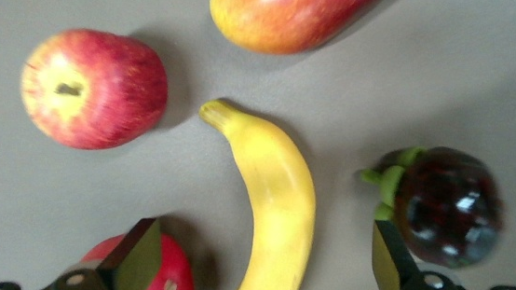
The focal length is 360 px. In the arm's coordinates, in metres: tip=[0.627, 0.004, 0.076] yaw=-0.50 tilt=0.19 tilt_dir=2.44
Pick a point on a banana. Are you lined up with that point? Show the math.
Banana: at (270, 161)
Spot straight below the gripper: (285, 206)
Error right in the image ~ -0.009 m
Error up in the image ~ 0.025 m
Image right, in the arm's axes = (cos(yaw), sin(yaw)) = (cos(-0.50), sin(-0.50)) = (0.878, -0.479)
Image up, in the arm's axes = (-sin(yaw), cos(yaw)) = (0.479, 0.878)
Move = error right * image right + error up * image up = -0.009 * (0.878, -0.479) + 0.025 * (0.479, 0.878) = (0.004, 0.026) m
Target = tip + move = (0.627, 0.004) + (0.004, 0.026) = (0.631, 0.030) m
Length of the move = sqrt(0.004**2 + 0.026**2) = 0.026 m
Lined up (within 0.02 m)? 0.026 >= 0.02, so no
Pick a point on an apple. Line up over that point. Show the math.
Apple: at (94, 85)
Spot straight below the gripper: (285, 206)
Error right in the image ~ -0.094 m
Error up in the image ~ 0.072 m
Image right, in the arm's axes = (cos(yaw), sin(yaw)) = (cos(-0.50), sin(-0.50)) = (0.878, -0.479)
Image up, in the arm's axes = (-sin(yaw), cos(yaw)) = (0.479, 0.878)
Move = error right * image right + error up * image up = -0.094 * (0.878, -0.479) + 0.072 * (0.479, 0.878) = (-0.048, 0.108) m
Target = tip + move = (0.627, 0.004) + (-0.048, 0.108) = (0.579, 0.112) m
Length of the move = sqrt((-0.048)**2 + 0.108**2) = 0.118 m
Lined up to begin with (within 0.02 m)? 0.118 >= 0.02, so no
